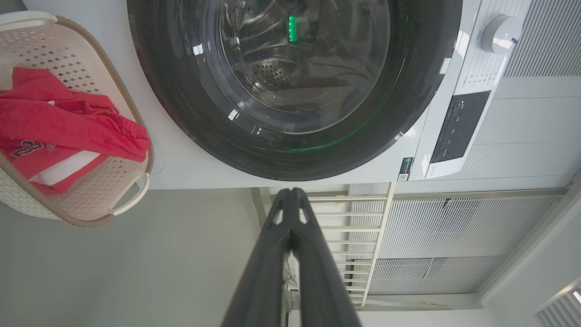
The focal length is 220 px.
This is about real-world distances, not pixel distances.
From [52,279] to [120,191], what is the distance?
209mm

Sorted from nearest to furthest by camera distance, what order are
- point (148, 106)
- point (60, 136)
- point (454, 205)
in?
point (60, 136)
point (148, 106)
point (454, 205)

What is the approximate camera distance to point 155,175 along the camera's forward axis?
0.513 meters

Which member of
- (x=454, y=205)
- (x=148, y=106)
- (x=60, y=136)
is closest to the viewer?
(x=60, y=136)

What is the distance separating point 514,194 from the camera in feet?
4.792

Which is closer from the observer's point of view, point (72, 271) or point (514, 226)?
point (72, 271)

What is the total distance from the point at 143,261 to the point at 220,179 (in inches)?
15.81

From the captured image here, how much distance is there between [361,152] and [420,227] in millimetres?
1647

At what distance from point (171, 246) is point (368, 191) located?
4.172 feet

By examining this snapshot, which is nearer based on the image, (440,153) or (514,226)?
(440,153)

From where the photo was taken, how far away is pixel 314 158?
1.537 ft

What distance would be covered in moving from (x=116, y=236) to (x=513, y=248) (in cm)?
268.7

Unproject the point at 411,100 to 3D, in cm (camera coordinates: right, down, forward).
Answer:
(19.2, -11.8, 35.0)

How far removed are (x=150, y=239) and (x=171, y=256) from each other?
0.148 m

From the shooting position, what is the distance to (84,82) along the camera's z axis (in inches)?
14.50

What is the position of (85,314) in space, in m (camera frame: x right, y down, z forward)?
(-0.458, 0.312, 0.457)

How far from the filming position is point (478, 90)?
37.3cm

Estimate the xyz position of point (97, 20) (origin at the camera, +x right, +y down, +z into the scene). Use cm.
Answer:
(-33.6, -26.6, 35.8)

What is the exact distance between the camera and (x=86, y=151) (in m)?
0.334

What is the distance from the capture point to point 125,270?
574 mm

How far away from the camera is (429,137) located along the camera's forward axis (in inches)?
16.40

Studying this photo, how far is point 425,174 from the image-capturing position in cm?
45.4

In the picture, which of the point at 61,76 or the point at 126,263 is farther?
the point at 126,263
